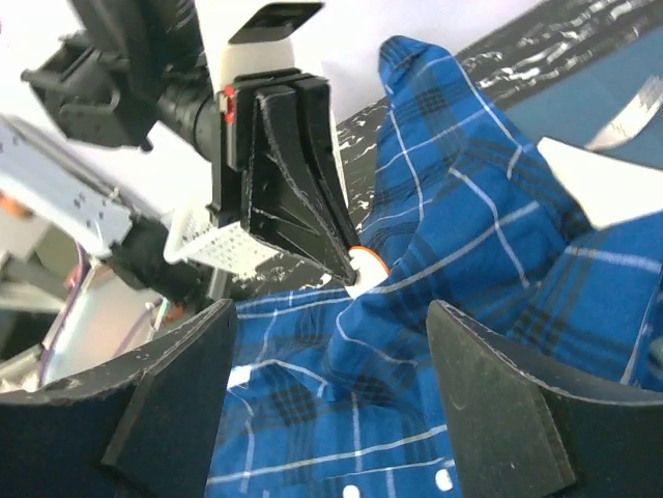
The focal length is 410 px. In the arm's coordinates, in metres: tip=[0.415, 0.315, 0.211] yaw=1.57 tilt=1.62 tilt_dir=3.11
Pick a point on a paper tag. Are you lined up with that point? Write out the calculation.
Paper tag: pixel (645, 104)
Going straight down, the gripper lands at: (489, 450)
Error right in the image ≈ 0.208 m
Error up in the image ≈ 0.244 m
Image right, in the arm's axes = (cos(yaw), sin(yaw)) = (cos(1.57), sin(1.57)) = (0.001, 1.000)
Image up, in the arm's axes = (-sin(yaw), cos(yaw)) = (-1.000, 0.001)
Move = error right · image right + error up · image up = 0.208 · (0.001, 1.000) + 0.244 · (-1.000, 0.001) = (-0.244, 0.208) m
New position = tip + move = (0.415, 0.315) + (-0.244, 0.208) = (0.171, 0.523) m
Distance to move = √((-0.244)² + 0.208²) = 0.321 m
Lined up (within 0.02 m)? 0.321 ≥ 0.02, so no
